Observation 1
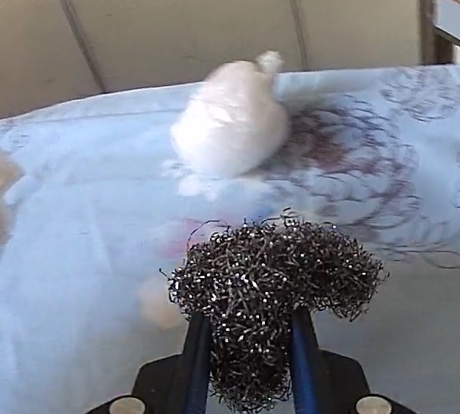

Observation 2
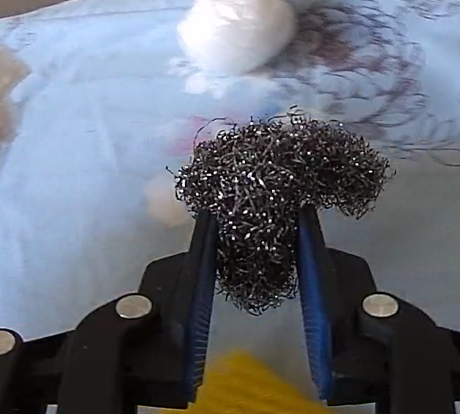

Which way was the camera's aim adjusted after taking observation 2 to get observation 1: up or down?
up

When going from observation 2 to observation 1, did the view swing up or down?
up

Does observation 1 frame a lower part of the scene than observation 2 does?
no

